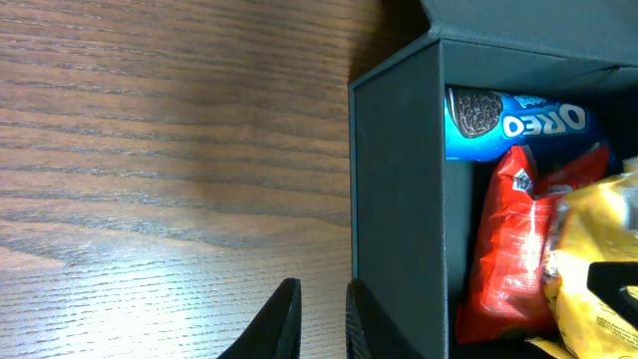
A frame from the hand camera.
Relative to the gripper, is the yellow packet on the left? Return a boolean.
False
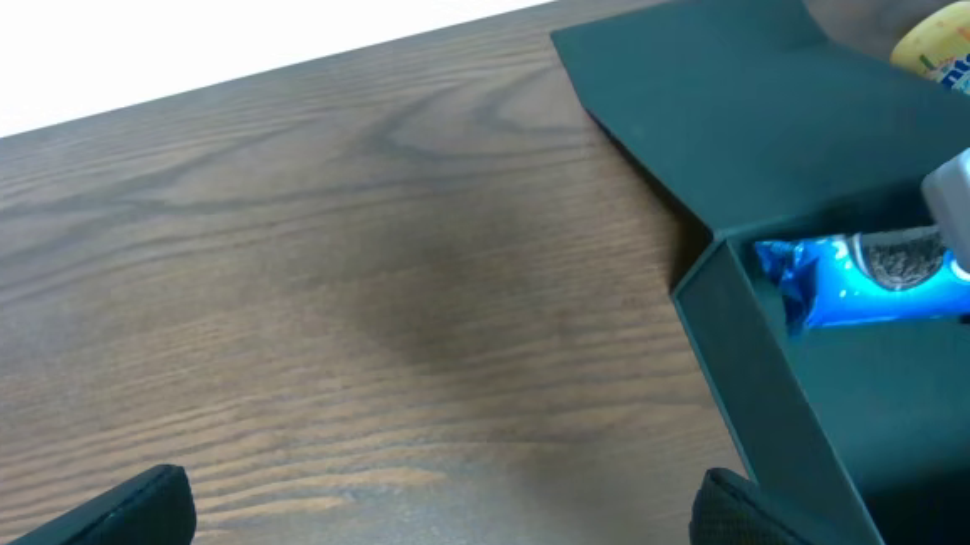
Relative to the gripper, is the blue Oreo packet on the left? Return a boolean.
False
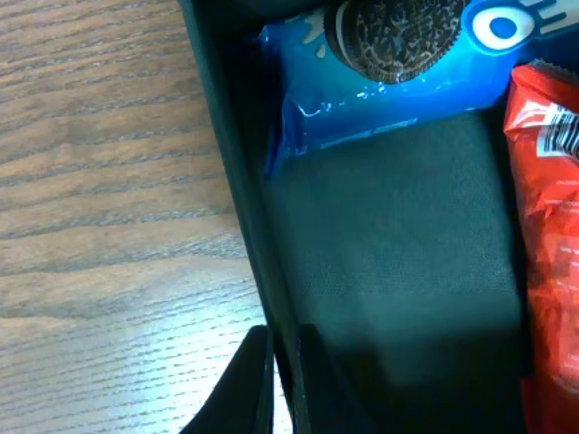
Relative to the gripper, is the blue biscuit packet on the left? Return a boolean.
False
